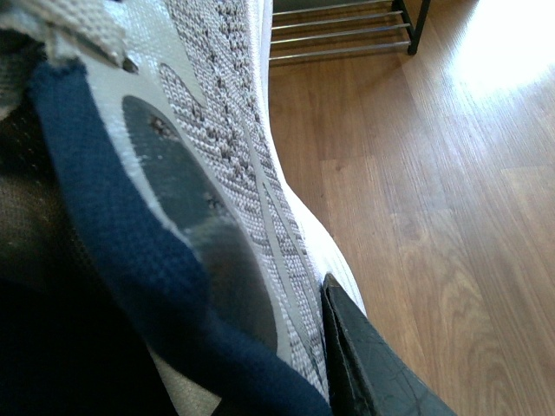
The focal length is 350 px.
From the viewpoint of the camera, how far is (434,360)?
18.52 inches

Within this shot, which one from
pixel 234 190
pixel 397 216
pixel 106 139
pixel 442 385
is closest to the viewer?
pixel 106 139

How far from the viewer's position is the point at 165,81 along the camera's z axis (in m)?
0.06

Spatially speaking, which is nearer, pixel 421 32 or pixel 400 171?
pixel 400 171

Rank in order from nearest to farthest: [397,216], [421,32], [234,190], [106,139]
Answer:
[106,139] → [234,190] → [397,216] → [421,32]

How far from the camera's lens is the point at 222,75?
82mm

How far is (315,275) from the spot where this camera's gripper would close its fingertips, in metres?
0.01

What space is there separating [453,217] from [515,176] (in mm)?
146

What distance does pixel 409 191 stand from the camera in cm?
61.2

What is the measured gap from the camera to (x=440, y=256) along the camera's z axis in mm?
542

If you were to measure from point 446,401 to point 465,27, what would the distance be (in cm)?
82.2

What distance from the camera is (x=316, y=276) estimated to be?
8.9 centimetres

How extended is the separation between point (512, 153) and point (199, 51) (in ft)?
2.34

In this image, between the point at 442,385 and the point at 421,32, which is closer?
the point at 442,385

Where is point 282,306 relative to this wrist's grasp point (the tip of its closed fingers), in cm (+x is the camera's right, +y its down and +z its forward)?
(-0.8, -0.2, -3.1)

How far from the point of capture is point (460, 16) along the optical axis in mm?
847

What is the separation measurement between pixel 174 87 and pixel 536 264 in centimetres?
62.2

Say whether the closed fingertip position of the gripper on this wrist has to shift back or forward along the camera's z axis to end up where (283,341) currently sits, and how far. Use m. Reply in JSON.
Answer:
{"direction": "back", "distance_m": 0.036}

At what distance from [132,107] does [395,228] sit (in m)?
0.57

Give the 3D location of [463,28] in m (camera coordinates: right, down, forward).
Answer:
(0.447, -0.443, 0.823)

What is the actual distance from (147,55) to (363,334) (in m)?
0.07

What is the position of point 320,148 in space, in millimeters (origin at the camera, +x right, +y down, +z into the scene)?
(86, -127, 685)

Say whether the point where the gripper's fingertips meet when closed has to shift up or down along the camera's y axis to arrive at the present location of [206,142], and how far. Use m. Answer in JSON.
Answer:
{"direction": "up", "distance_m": 0.035}

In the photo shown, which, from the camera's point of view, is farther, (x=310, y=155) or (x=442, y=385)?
(x=310, y=155)

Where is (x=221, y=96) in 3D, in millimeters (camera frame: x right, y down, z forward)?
(-13, -27, 79)

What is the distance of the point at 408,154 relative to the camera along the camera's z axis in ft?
2.14

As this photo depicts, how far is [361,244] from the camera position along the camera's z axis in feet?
1.87
